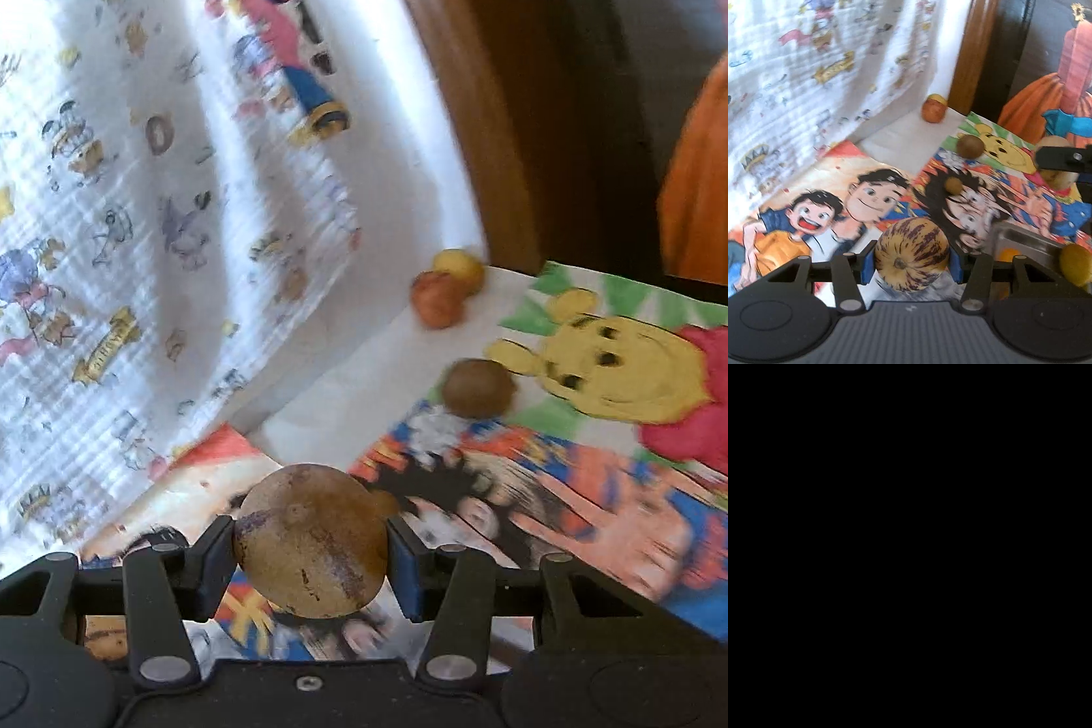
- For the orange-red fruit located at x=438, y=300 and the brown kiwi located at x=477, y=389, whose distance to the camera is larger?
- the orange-red fruit
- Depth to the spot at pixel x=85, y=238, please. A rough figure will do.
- ~31 centimetres
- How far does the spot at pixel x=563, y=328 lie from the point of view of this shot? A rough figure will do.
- ~46 centimetres
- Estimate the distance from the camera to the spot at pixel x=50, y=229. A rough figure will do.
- ~29 centimetres
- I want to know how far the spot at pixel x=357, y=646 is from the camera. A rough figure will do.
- ~26 centimetres
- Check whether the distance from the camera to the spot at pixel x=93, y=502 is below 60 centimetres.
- yes
